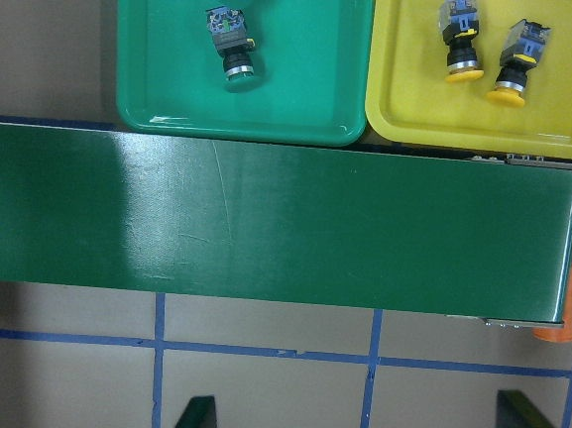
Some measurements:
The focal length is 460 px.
Which way and how far, horizontally and vertically, to line the fingers up with the green tray at (309, 56) (centimeters)? Reply in plain English.

Translate 2.3 centimetres left and 21.0 centimetres up.

What is the depth gap between the gripper fingertips and the green tray at (309, 56), along the approach direction only (centimeters)? Reply in plain English.

34.9 centimetres in the pointing direction.

